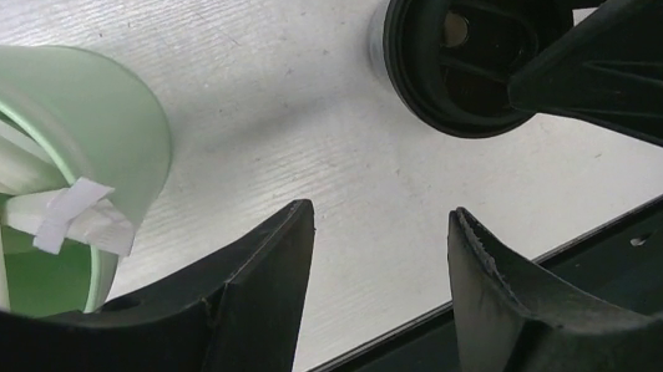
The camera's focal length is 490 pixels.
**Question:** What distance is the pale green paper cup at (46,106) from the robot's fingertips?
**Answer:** 0.099 m

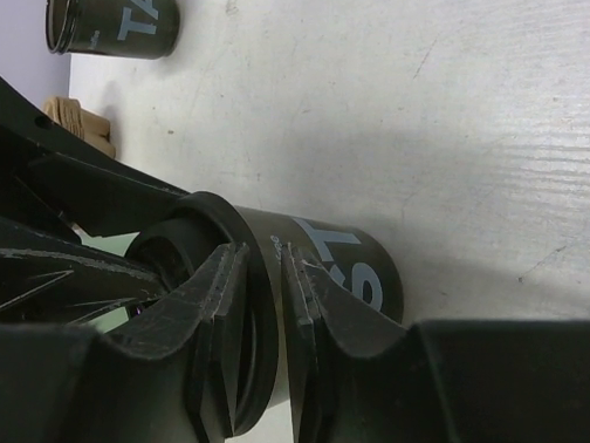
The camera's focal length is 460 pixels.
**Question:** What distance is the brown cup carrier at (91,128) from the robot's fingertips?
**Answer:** 0.445 m

